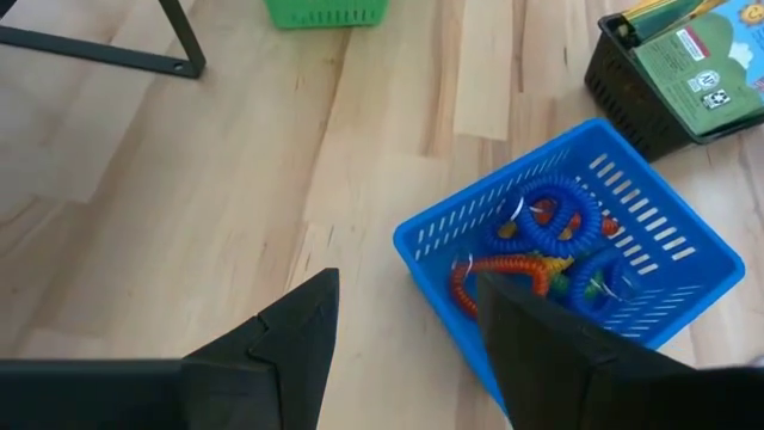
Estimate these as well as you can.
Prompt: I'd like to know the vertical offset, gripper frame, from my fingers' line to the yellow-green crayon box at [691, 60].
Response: 63 mm up.

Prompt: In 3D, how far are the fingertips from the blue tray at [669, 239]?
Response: About 195 mm.

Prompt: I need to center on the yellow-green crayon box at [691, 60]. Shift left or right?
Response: Right.

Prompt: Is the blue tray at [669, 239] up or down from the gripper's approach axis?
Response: Down.

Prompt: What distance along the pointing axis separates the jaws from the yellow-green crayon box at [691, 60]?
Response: About 170 mm.

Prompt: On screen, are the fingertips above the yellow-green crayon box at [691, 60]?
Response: No.

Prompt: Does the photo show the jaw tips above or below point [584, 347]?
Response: Above.

